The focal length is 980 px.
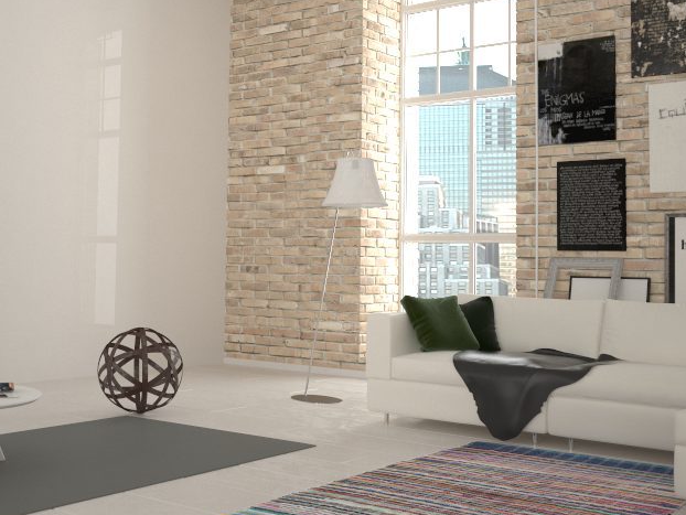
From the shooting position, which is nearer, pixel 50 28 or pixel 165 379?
pixel 165 379

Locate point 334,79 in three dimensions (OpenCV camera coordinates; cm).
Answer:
(-8, -161, 889)

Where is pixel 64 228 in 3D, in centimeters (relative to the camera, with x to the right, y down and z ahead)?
(-229, -23, 788)

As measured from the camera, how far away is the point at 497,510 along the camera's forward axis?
408 cm

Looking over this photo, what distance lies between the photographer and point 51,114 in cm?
775

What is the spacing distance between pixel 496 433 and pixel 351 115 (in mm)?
3921

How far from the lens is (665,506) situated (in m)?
4.28

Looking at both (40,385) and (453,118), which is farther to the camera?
(453,118)

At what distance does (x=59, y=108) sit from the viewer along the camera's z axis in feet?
25.6

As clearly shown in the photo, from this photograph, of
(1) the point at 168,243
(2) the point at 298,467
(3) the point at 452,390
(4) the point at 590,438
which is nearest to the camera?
(2) the point at 298,467

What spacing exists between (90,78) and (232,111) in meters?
1.80

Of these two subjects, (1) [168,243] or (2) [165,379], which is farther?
(1) [168,243]

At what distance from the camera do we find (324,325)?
8915 mm

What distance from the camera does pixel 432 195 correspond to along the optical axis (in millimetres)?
9119

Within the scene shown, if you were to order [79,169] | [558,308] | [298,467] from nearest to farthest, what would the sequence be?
[298,467] < [558,308] < [79,169]

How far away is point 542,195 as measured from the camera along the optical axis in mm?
7804

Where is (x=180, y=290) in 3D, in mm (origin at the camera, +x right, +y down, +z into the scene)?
(-1511, 309, 9050)

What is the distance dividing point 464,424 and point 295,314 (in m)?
3.09

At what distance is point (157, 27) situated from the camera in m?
8.75

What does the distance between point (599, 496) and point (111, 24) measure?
5.81 m

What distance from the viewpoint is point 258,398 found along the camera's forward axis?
280 inches

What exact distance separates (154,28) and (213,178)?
5.11 ft

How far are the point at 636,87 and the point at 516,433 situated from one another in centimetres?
310
